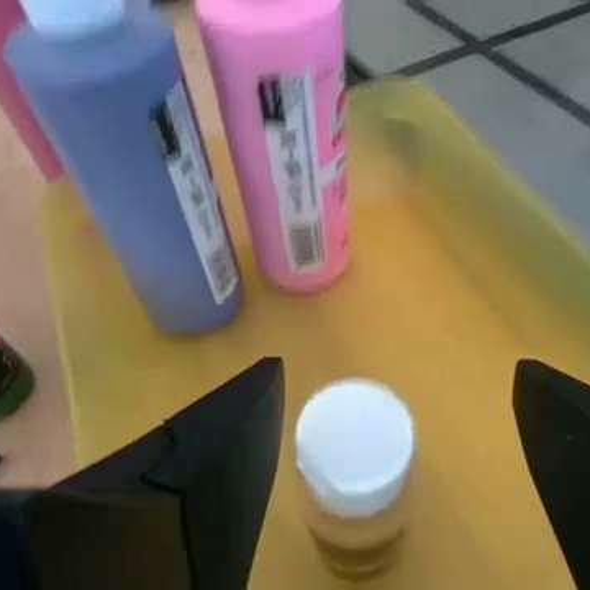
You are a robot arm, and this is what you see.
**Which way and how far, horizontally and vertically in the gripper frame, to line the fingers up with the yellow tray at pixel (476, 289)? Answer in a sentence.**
The alignment correction needed for the yellow tray at pixel (476, 289) in the end effector's frame is 5.0 centimetres to the right and 3.8 centimetres down.

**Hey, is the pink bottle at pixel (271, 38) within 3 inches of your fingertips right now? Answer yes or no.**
no

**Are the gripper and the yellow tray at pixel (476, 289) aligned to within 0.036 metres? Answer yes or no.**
no

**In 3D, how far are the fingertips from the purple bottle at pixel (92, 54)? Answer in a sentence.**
From the fingertips, the distance to the purple bottle at pixel (92, 54) comes to 12.7 centimetres.

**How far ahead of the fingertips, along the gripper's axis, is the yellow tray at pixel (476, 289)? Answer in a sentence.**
Ignoring sideways offset, the yellow tray at pixel (476, 289) is ahead of the fingertips along the tool axis by 15.6 centimetres.

